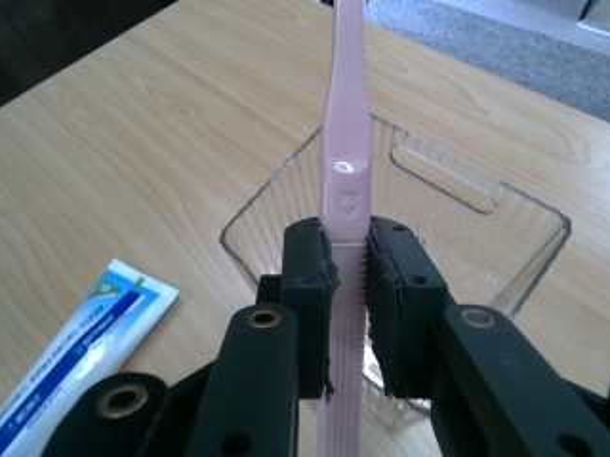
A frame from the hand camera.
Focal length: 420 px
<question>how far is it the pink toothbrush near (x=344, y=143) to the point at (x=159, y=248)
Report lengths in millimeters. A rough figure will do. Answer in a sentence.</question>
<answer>A straight line from the pink toothbrush near (x=344, y=143) to the point at (x=159, y=248) would be 247 mm long.</answer>
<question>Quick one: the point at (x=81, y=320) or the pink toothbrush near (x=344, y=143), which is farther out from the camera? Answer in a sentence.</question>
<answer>Out of the pink toothbrush near (x=344, y=143) and the point at (x=81, y=320), the one further from the camera is the point at (x=81, y=320).</answer>
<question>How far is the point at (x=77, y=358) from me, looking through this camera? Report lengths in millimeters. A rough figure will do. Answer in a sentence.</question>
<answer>The camera sees the point at (x=77, y=358) at a depth of 240 mm.</answer>
